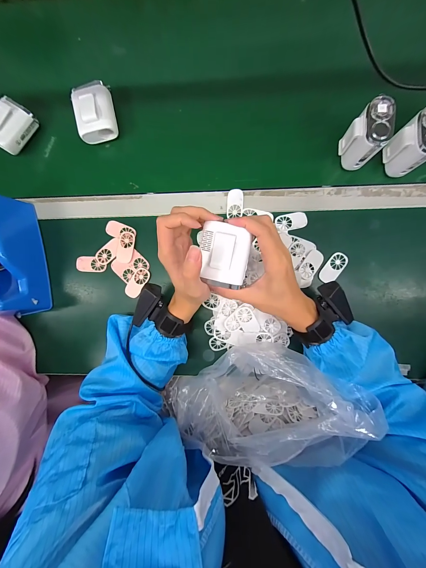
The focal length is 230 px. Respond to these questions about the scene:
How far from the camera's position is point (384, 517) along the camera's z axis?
0.204 metres

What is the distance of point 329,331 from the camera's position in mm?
333

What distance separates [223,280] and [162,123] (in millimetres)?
357

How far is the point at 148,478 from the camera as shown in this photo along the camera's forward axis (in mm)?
246

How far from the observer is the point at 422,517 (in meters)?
0.198

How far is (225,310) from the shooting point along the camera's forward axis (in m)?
0.405

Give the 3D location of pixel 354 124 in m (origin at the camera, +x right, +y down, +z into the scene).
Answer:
(0.218, -0.245, 0.362)

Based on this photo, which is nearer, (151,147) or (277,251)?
(277,251)

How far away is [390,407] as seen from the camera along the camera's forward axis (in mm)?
320

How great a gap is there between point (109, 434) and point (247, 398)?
218 mm

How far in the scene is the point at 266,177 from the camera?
482 mm

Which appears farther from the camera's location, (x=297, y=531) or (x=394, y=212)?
(x=394, y=212)

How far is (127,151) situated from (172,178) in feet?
0.313

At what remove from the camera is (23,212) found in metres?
0.427

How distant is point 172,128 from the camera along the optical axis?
1.504 ft

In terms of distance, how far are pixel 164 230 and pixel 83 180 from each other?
0.310m

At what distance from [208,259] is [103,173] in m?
0.318

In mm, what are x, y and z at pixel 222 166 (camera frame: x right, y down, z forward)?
(20, -245, 488)

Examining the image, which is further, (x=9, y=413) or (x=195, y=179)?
(x=195, y=179)

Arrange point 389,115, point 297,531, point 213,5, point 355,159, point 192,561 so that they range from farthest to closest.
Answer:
point 213,5 → point 355,159 → point 389,115 → point 297,531 → point 192,561

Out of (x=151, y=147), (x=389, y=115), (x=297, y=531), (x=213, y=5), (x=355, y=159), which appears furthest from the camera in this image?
(x=213, y=5)

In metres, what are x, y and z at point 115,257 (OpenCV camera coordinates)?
(-0.181, -0.050, 0.438)

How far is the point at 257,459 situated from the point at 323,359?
16.3 cm
